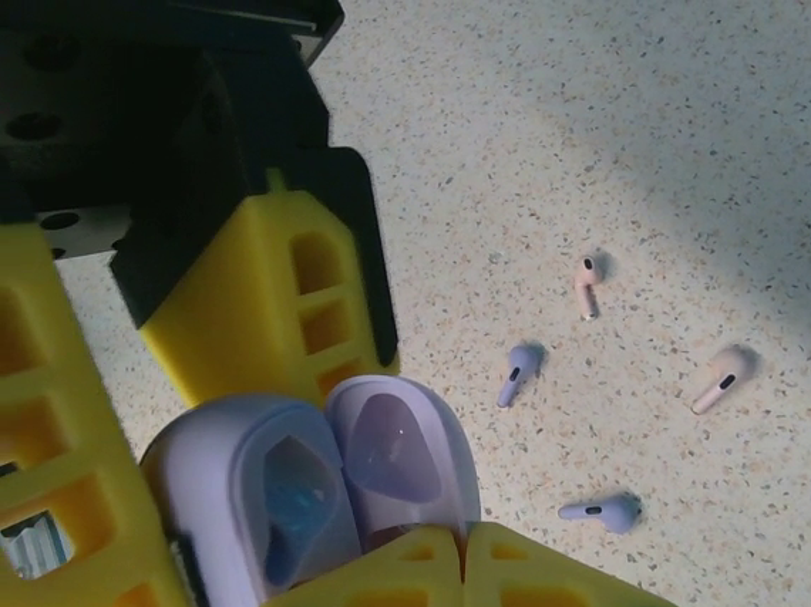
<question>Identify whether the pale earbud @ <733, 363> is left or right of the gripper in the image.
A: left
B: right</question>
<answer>B: right</answer>
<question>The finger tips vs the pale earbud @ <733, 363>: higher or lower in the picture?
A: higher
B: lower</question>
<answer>B: lower</answer>
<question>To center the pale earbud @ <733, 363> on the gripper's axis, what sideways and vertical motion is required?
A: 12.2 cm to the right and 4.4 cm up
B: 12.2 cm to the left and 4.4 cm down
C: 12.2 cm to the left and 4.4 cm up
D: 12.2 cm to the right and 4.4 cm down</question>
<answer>D: 12.2 cm to the right and 4.4 cm down</answer>
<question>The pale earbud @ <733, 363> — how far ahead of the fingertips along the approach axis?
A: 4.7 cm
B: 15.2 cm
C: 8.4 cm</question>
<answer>B: 15.2 cm</answer>
